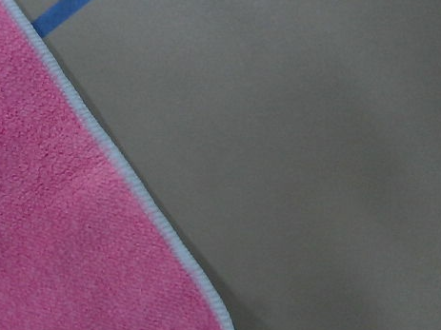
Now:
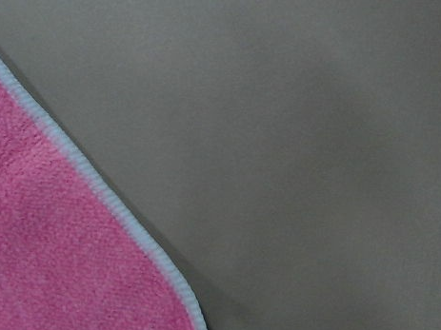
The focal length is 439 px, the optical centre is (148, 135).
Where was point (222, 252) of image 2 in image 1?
[256, 278]
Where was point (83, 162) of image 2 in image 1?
[138, 184]
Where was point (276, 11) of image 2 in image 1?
[325, 69]
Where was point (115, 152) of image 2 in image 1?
[168, 179]
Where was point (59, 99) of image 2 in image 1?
[122, 126]
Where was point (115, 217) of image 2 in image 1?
[163, 237]
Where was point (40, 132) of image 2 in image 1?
[102, 154]
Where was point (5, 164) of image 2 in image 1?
[68, 178]
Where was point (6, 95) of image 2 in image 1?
[75, 118]
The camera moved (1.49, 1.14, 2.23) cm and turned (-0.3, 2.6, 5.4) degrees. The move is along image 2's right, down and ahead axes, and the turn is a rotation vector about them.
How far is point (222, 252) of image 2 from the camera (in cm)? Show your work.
In image 1: (256, 278)
Lens distortion: small
Corrected for the turn = (256, 278) rotated by (0.3, -2.6, -5.4) degrees = (248, 264)
Shift in x = 248 − 222 = 26 px
Pixels from centre = 248 − 148 = 100 px
Depth = (focal length × move right − pixels from centre × move ahead) / shift = (439 × 1.49 − 100 × 2.23) / 26 = (654.11 − 223) / 26 = 431.11 / 26 = 16.6 cm
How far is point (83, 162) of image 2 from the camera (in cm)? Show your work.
In image 1: (138, 184)
Lens distortion: small
Corrected for the turn = (138, 184) rotated by (0.3, -2.6, -5.4) degrees = (123, 183)
Shift in x = 123 − 83 = 40 px
Pixels from centre = 123 − 148 = -25 px
Depth = (focal length × move right − pixels from centre × move ahead) / shift = (439 × 1.49 − (-25) × 2.23) / 40 = (654.11 − (-55.75)) / 40 = 709.86 / 40 = 17.7 cm
